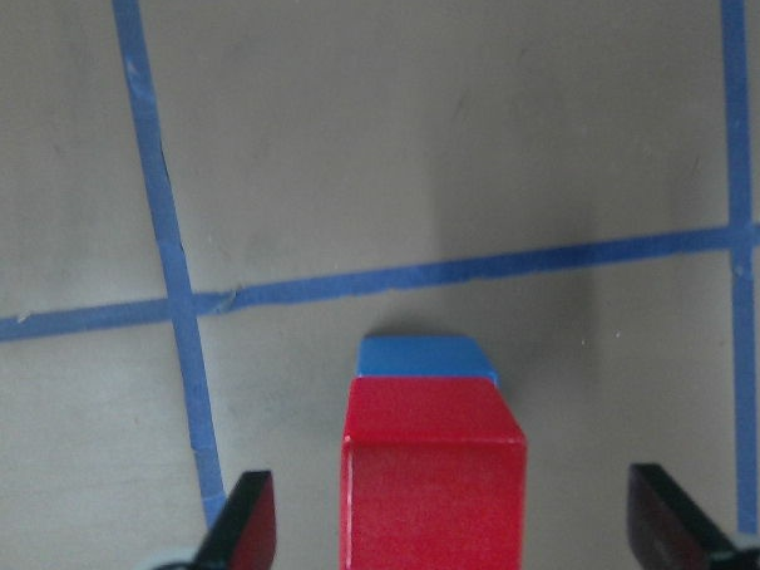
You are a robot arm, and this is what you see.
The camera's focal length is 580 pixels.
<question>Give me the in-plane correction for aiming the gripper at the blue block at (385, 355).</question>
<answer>left 19 mm, up 19 mm</answer>
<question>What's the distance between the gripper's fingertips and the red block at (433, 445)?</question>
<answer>15 mm</answer>
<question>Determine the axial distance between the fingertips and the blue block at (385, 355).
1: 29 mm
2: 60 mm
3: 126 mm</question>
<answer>2</answer>
